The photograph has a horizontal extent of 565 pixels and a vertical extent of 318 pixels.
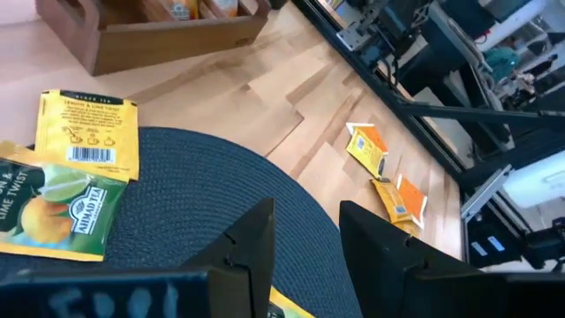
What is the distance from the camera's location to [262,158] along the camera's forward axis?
323 mm

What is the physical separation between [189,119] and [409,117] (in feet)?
1.659

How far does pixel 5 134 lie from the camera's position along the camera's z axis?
0.193 metres

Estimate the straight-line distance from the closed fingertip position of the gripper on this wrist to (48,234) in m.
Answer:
0.171

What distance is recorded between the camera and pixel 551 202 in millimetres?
3557

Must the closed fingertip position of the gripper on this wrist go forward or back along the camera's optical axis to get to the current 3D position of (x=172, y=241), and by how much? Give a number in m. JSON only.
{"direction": "forward", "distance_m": 0.111}

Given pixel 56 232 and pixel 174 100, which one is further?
pixel 174 100

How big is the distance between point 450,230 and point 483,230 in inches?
9.22

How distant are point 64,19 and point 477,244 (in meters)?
0.860

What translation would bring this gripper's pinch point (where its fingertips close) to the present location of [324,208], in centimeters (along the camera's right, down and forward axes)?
(3.8, 3.8, 23.7)

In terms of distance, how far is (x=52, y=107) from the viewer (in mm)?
210

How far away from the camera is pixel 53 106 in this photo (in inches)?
8.29

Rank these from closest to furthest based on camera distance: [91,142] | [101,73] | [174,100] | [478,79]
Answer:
[91,142] → [101,73] → [174,100] → [478,79]

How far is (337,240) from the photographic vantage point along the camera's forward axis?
0.329 meters

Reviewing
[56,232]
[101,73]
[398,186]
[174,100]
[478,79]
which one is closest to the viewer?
[56,232]

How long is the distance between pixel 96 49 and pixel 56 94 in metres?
0.048

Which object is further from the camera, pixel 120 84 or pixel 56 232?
pixel 120 84

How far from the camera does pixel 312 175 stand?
36.4 cm

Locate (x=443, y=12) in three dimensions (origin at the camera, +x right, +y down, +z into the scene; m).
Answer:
(0.509, -0.478, 0.908)

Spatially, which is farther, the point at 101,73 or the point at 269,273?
the point at 101,73

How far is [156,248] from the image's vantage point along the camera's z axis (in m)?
0.212

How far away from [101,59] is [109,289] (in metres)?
0.267

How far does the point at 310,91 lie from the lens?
0.466 metres

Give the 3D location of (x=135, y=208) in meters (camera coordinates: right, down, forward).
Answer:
(-0.114, 0.036, 0.217)

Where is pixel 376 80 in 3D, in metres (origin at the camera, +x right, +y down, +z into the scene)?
(0.199, -0.176, 0.621)

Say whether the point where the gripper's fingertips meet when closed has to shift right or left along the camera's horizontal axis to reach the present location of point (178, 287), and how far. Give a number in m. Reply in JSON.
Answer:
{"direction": "left", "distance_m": 0.023}

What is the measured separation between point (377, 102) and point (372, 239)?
0.583 meters
